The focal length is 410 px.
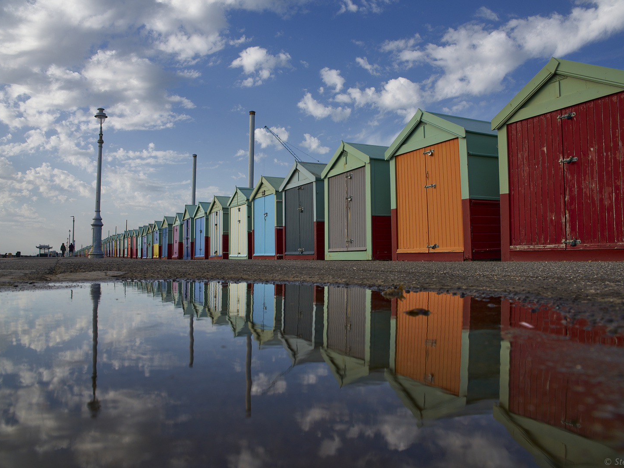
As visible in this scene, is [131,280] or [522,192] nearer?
[131,280]

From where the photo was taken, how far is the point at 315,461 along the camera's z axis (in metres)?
0.74

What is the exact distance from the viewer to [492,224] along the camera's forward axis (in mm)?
9612

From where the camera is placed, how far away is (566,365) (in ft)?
4.11

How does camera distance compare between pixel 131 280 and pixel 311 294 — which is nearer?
pixel 311 294

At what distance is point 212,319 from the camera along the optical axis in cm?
227

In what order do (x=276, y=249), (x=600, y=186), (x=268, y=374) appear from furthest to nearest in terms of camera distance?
(x=276, y=249), (x=600, y=186), (x=268, y=374)

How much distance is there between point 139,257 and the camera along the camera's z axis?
50.7m

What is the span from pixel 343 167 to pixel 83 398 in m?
13.0

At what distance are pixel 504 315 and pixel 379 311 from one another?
0.69 meters

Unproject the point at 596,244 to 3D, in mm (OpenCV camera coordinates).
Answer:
(5041, 189, 7261)

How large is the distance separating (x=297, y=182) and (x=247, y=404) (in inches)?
627

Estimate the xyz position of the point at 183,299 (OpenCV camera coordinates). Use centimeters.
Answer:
(-100, 51, 320)

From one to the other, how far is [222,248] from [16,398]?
936 inches

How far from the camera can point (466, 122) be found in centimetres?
1019

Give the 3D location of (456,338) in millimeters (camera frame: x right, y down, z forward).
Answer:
(604, 434, 1706)

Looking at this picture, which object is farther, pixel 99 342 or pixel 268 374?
pixel 99 342

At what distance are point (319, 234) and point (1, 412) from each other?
14363mm

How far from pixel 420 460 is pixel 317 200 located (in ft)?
48.1

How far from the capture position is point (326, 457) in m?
0.76

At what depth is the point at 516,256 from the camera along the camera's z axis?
8675 mm

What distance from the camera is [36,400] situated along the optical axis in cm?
102

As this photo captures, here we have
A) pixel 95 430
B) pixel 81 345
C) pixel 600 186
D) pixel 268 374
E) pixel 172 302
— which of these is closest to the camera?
pixel 95 430
